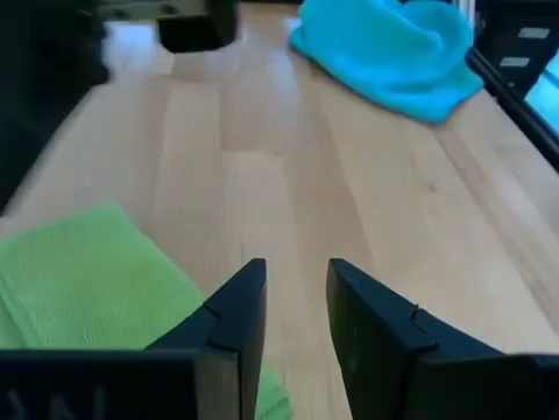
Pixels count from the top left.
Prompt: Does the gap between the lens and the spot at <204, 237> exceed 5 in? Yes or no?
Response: yes

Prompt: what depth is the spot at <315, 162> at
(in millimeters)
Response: 298 mm

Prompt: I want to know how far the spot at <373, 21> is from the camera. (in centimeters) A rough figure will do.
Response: 37 cm

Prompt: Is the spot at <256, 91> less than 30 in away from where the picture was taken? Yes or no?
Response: yes

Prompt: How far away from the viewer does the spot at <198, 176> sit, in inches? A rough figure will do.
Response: 11 in

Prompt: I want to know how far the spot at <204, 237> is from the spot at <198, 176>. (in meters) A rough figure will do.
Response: 0.06 m

